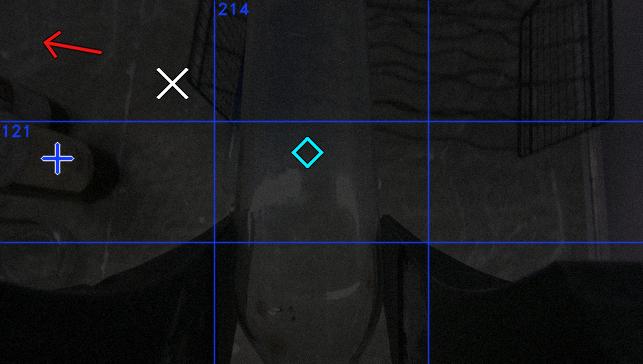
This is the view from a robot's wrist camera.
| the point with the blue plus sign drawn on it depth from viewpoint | 320 mm. |
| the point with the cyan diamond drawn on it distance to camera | 125 mm. |
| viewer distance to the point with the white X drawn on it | 440 mm. |
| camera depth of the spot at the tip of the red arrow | 451 mm. |
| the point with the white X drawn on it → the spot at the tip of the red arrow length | 192 mm. |
